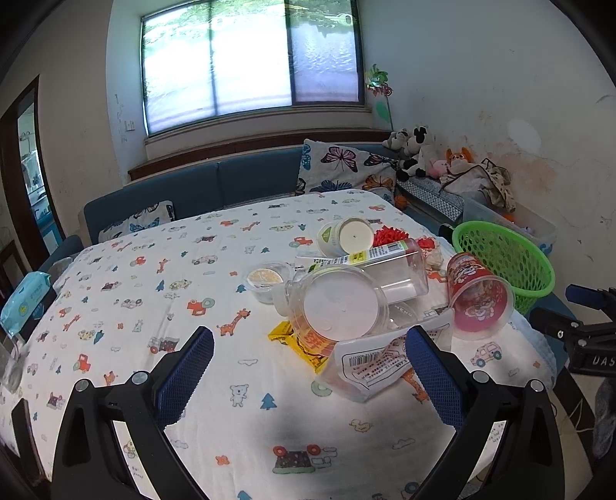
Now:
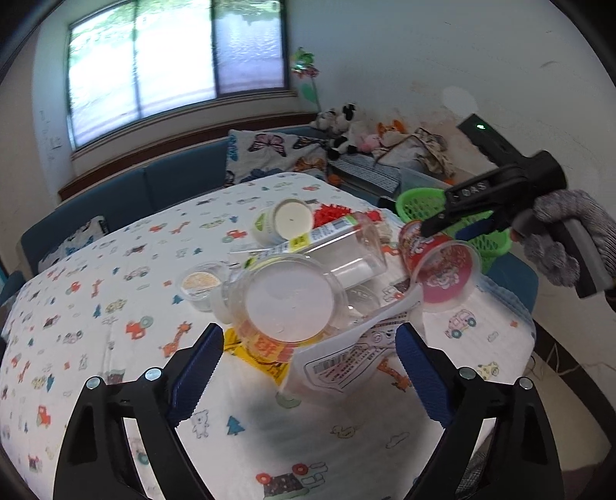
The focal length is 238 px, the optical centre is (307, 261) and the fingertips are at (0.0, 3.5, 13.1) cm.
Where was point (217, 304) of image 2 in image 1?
[279, 298]
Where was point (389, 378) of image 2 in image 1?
[411, 388]
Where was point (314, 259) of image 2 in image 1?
[367, 274]
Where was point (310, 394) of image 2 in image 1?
[340, 386]
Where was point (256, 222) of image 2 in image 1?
[322, 234]
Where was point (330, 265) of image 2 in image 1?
[381, 281]
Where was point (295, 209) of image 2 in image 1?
[359, 227]
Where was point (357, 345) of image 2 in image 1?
[388, 352]
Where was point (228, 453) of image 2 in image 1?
[255, 424]
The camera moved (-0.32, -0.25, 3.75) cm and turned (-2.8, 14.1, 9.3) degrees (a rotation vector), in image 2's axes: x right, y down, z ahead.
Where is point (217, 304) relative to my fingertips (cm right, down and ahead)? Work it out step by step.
In image 1: (279, 298)
Lens distortion: small
Corrected for the turn = (279, 298) rotated by (2.8, -14.1, -9.3) degrees = (223, 297)
Parallax in y = 297 - 304 = -7 px, too small to triangulate
Depth by eye ≈ 20.6 cm
Right of the camera ≈ -8.3 cm
Down from the camera ≈ 3.9 cm
From the fingertips = (right, down, depth) - fingertips = (-8.3, 3.9, 20.6) - (0.0, 3.5, 13.1) = (-8.3, 0.4, 7.5) cm
Between the fingers? no
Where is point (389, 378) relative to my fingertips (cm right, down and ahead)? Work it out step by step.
In image 1: (411, 388)
Lens distortion: too large to triangulate
Depth by eye ≈ 19.1 cm
Right of the camera ≈ 7.6 cm
Down from the camera ≈ 10.7 cm
From the fingertips = (right, down, depth) - fingertips = (7.6, 10.7, 19.1) - (0.0, 3.5, 13.1) = (7.6, 7.2, 6.0) cm
Between the fingers? no
